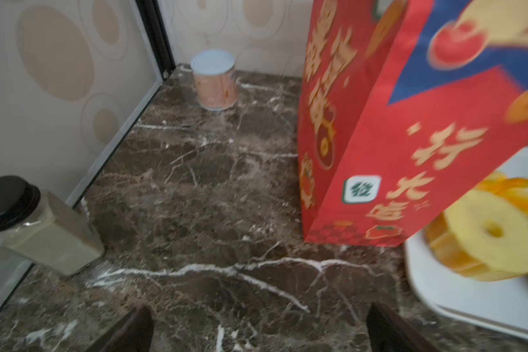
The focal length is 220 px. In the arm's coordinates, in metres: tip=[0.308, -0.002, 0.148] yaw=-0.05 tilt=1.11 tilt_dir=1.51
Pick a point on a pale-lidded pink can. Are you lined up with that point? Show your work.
Pale-lidded pink can: pixel (214, 62)
Spot straight below the gripper: (256, 346)
Error right in the picture ≈ -0.072 m
Error up in the picture ≈ 0.370 m
Picture right, in the arm's axes = (cos(yaw), sin(yaw)) = (cos(-0.05), sin(-0.05)) = (0.999, -0.050)
Picture up, in the arm's axes = (-sin(yaw), cos(yaw)) = (0.050, 0.999)
Move = error right × picture right + error up × picture up = -0.072 × (0.999, -0.050) + 0.370 × (0.050, 0.999) = (-0.053, 0.373) m
Goal = tip + move = (0.308, -0.002) + (-0.053, 0.373) = (0.255, 0.371) m
Distance to move = √((-0.053)² + 0.373²) = 0.377 m
Lined up (within 0.02 m)? 0.377 ≥ 0.02, so no
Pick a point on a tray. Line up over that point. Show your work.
Tray: pixel (505, 306)
Spot straight below the gripper: (256, 346)
Error right in the picture ≈ 0.258 m
Error up in the picture ≈ 0.028 m
Picture right, in the arm's axes = (cos(yaw), sin(yaw)) = (cos(-0.05), sin(-0.05)) = (0.999, -0.050)
Picture up, in the arm's axes = (-sin(yaw), cos(yaw)) = (0.050, 0.999)
Move = error right × picture right + error up × picture up = 0.258 × (0.999, -0.050) + 0.028 × (0.050, 0.999) = (0.259, 0.015) m
Goal = tip + move = (0.308, -0.002) + (0.259, 0.015) = (0.567, 0.013) m
Distance to move = √(0.259² + 0.015²) = 0.259 m
Lined up before moving (within 0.02 m)? 0.259 ≥ 0.02, so no
